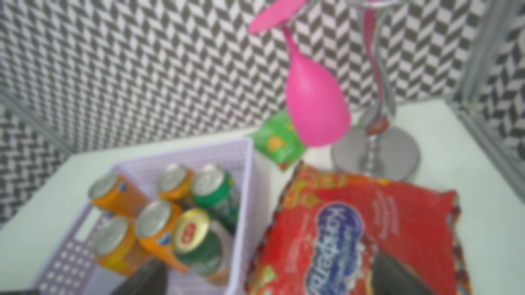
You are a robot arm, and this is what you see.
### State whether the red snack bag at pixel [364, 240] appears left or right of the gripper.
right

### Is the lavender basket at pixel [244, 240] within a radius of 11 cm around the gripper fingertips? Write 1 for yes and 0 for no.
0

